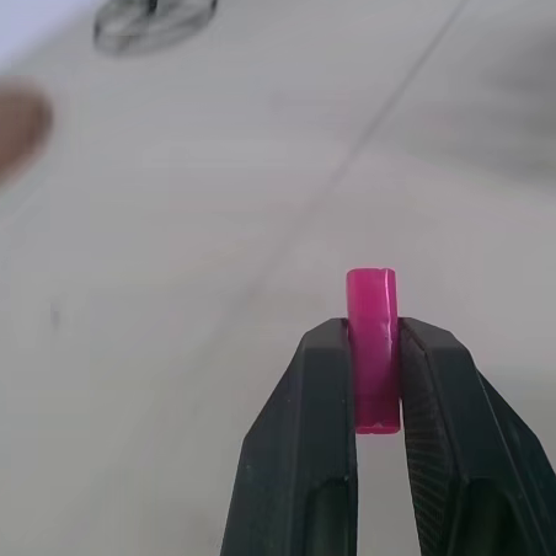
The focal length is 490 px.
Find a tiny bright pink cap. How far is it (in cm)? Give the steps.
Location: (373, 347)
Opposite edges: (370, 268), (375, 433)
Apparent size = √((375 − 370)² + (433 − 268)²) = 165 px
Physical size ≈ 3.1 cm
Depth = focal length × physical size ÷ apparent size = 490 × 3.1 ÷ 165 = 9.2 cm
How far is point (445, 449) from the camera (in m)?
0.062
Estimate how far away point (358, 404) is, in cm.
9.0
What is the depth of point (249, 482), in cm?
6.2
